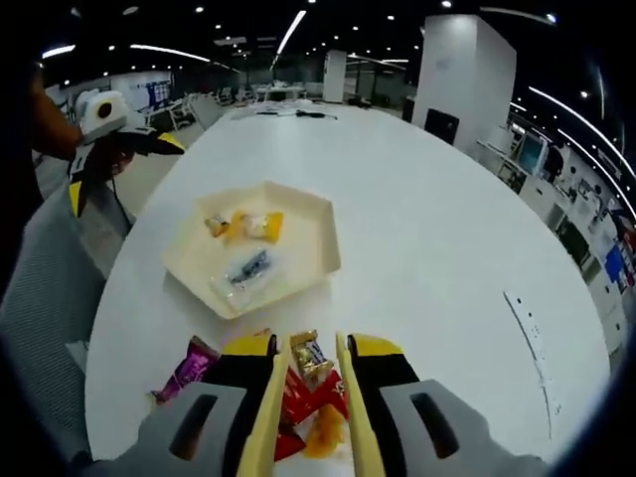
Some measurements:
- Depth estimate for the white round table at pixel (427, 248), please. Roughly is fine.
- 27 centimetres.
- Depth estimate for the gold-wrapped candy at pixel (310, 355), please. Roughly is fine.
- 16 centimetres.
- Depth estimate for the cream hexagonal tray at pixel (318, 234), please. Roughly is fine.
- 27 centimetres.
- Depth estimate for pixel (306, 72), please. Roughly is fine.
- 446 centimetres.
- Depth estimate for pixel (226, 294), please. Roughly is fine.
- 19 centimetres.
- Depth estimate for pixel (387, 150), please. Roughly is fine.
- 58 centimetres.
